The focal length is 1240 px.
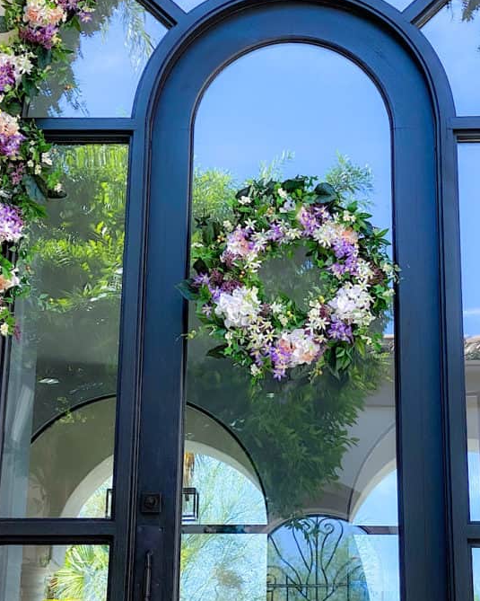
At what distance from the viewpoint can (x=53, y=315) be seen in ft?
13.5

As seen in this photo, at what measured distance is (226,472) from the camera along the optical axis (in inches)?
156

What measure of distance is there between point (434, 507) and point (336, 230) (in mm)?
928

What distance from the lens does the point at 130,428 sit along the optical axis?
3.93m

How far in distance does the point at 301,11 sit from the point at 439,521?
183 cm

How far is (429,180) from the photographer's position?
4.15 m

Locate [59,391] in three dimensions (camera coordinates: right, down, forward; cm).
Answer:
(-58, 29, 405)

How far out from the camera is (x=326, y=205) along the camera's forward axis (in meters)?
4.08

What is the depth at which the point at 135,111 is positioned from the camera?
4251 mm

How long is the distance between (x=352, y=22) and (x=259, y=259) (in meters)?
0.96

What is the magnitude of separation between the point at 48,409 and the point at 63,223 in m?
0.63

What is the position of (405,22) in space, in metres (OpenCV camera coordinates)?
(0.57, -0.96, 4.28)

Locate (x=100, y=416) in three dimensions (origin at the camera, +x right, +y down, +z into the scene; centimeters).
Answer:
(-45, 37, 400)

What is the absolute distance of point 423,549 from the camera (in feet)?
12.5

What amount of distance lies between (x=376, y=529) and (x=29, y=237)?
4.89ft

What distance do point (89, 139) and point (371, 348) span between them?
1.21 meters

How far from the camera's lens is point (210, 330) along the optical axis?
398cm

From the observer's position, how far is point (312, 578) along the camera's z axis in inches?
152
